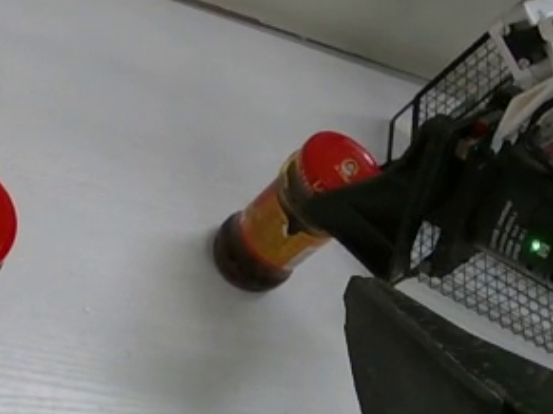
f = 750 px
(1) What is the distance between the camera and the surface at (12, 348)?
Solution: I'd say 17.6 in.
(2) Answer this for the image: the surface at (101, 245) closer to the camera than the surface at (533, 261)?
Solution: No.
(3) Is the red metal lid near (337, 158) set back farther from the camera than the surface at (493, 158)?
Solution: Yes.
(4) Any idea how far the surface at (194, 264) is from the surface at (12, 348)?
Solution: Around 6.2 in.
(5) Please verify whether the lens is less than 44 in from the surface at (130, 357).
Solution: Yes.
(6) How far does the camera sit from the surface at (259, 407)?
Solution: Estimated at 20.8 in.
